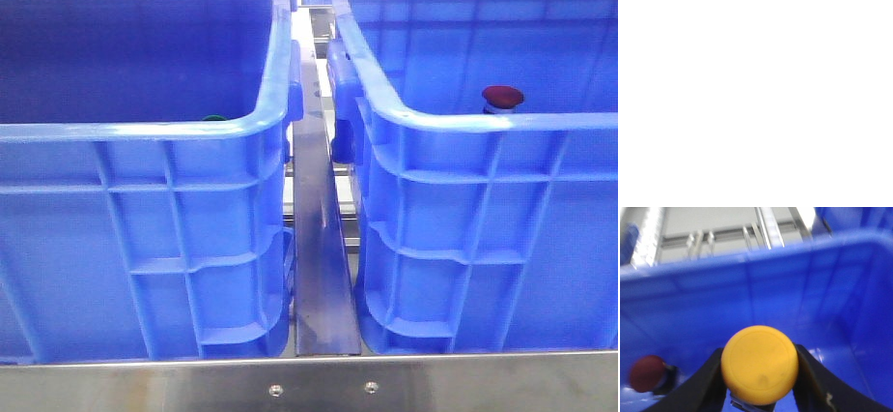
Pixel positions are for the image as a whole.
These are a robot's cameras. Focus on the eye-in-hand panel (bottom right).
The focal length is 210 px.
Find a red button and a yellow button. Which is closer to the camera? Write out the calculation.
Red button: pixel (645, 374), depth ≈ 22.6 cm
Yellow button: pixel (760, 356), depth ≈ 10.4 cm
Depths: 10.4 < 22.6
Closer to the camera: yellow button
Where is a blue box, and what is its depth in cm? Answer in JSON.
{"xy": [748, 288], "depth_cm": 23.2}
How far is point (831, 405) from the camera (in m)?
0.063
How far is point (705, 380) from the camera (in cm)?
8.0
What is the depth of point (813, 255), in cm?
21.1
